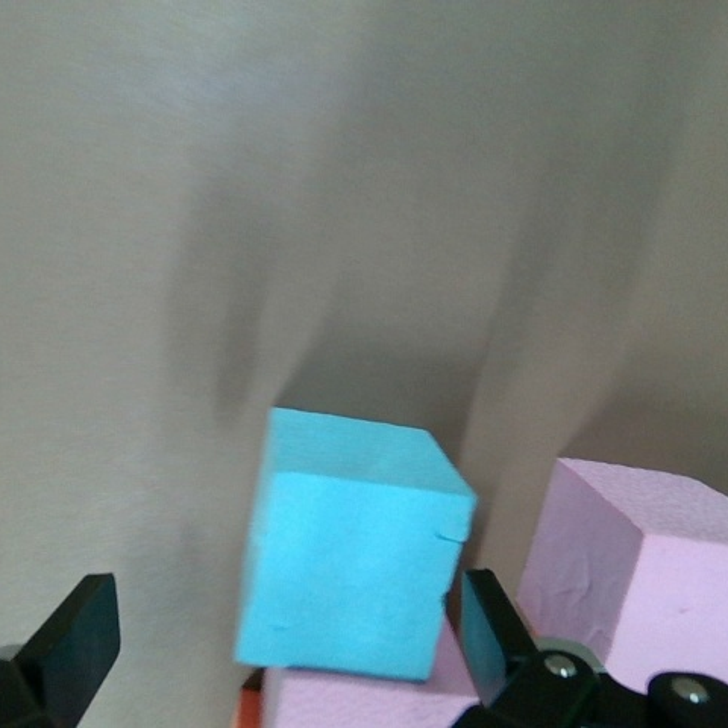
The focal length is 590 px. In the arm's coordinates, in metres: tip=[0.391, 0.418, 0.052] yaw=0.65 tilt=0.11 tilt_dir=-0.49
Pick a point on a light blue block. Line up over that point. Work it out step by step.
Light blue block: at (361, 516)
Going straight down, the gripper lands at: (290, 580)
Gap right in the image ≈ 0.019 m
Gap up in the image ≈ 0.020 m
Image right, in the arm's axes = (cos(yaw), sin(yaw)) = (cos(0.65), sin(0.65)) = (0.796, 0.605)
Image up, in the arm's axes = (-sin(yaw), cos(yaw)) = (-0.605, 0.796)
Move = gap right × image right + gap up × image up = 0.019 × (0.796, 0.605) + 0.020 × (-0.605, 0.796) = (0.003, 0.027) m
New position = tip + move = (0.391, 0.418) + (0.003, 0.027) = (0.394, 0.445) m
Distance to move = √(0.003² + 0.027²) = 0.027 m
Already lined up (within 0.02 m)? 0.027 ≥ 0.02, so no
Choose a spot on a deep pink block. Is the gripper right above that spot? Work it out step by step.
Deep pink block: at (654, 572)
Going straight down, the gripper lands at: (290, 580)
Gap right in the image ≈ 0.107 m
Gap up in the image ≈ -0.003 m
Image right, in the arm's axes = (cos(yaw), sin(yaw)) = (cos(0.65), sin(0.65)) = (0.796, 0.605)
Image up, in the arm's axes = (-sin(yaw), cos(yaw)) = (-0.605, 0.796)
Move = gap right × image right + gap up × image up = 0.107 × (0.796, 0.605) + (-0.003) × (-0.605, 0.796) = (0.087, 0.062) m
New position = tip + move = (0.391, 0.418) + (0.087, 0.062) = (0.478, 0.480) m
Distance to move = √(0.087² + 0.062²) = 0.107 m
Lined up (within 0.02 m)? 0.107 ≥ 0.02, so no
